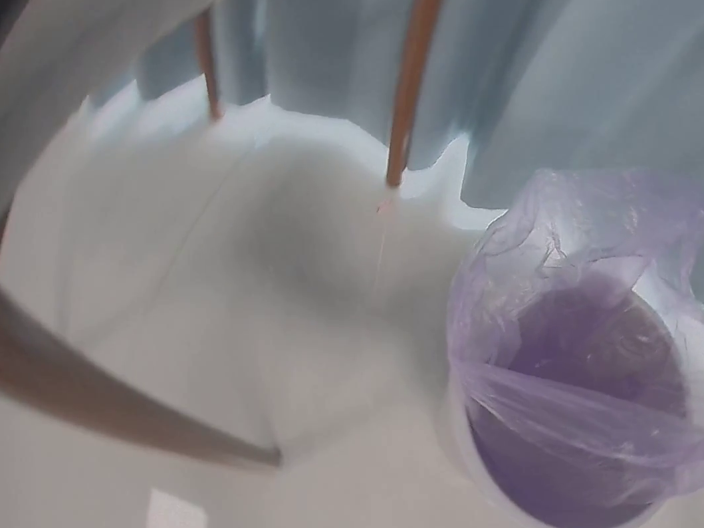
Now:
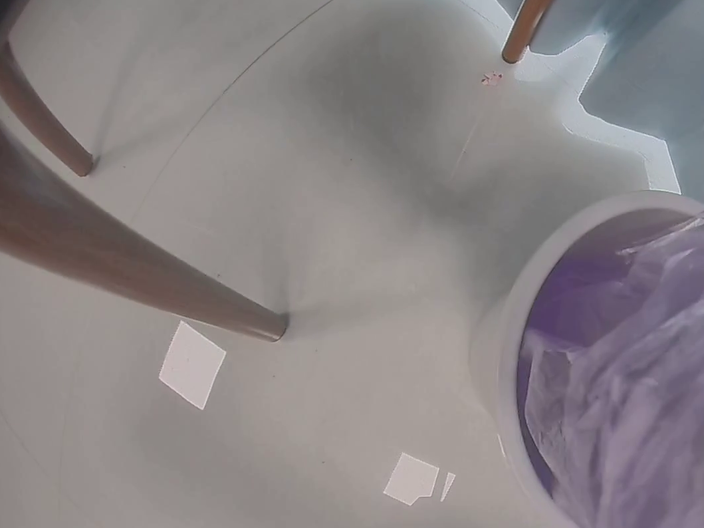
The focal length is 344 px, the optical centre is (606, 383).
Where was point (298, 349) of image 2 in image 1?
[295, 474]
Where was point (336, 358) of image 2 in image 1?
[328, 474]
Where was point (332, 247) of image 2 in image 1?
[298, 383]
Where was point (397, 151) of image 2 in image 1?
[326, 289]
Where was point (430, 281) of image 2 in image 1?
[386, 388]
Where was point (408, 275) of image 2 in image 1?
[367, 388]
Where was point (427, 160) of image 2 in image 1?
[353, 289]
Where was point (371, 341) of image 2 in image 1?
[354, 451]
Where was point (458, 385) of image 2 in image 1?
[436, 466]
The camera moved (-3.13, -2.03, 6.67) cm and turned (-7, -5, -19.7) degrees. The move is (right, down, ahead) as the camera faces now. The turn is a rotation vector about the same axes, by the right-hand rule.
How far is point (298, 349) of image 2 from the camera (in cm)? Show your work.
Same point in image 1: (295, 474)
Lens distortion: too large to triangulate
Depth by eye ≈ 27.5 cm
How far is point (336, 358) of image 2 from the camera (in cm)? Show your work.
Same point in image 1: (328, 474)
Lens distortion: too large to triangulate
Depth by eye ≈ 29.6 cm
